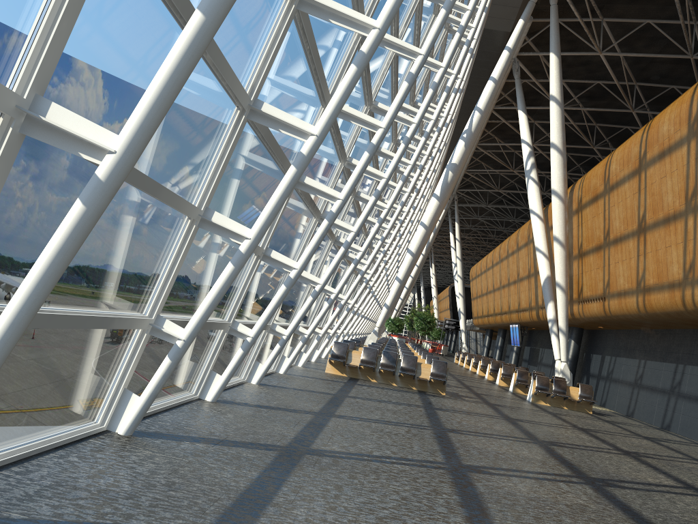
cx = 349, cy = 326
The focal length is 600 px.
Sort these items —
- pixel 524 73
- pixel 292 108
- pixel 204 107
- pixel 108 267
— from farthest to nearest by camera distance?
pixel 524 73 > pixel 292 108 > pixel 204 107 > pixel 108 267

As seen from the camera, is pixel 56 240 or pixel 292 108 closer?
pixel 56 240

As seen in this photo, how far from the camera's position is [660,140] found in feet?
48.6

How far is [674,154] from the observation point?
14.2 meters

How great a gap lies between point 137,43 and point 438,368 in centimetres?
1316

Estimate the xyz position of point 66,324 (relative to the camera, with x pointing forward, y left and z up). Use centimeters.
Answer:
(420, 198, 2)

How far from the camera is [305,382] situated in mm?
12882

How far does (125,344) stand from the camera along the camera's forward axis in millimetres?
5494

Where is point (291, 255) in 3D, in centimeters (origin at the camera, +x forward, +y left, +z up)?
(1046, 100, 125)

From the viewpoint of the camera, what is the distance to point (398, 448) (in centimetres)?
745

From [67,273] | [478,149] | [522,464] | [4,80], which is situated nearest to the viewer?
[4,80]

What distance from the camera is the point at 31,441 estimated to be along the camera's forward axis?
4630mm

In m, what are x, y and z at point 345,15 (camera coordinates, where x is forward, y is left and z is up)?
(5.52, 0.03, 2.86)

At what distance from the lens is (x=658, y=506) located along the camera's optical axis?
6.86m

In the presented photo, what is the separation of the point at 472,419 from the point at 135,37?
9.62m

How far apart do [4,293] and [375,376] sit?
12932 millimetres

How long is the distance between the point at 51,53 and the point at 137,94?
39.5 inches

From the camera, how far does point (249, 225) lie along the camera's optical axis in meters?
7.43

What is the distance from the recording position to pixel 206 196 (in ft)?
18.5

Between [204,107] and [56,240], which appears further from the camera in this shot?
[204,107]

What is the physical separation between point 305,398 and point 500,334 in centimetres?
3608

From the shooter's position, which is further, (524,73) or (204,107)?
(524,73)

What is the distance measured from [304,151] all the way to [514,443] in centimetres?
616
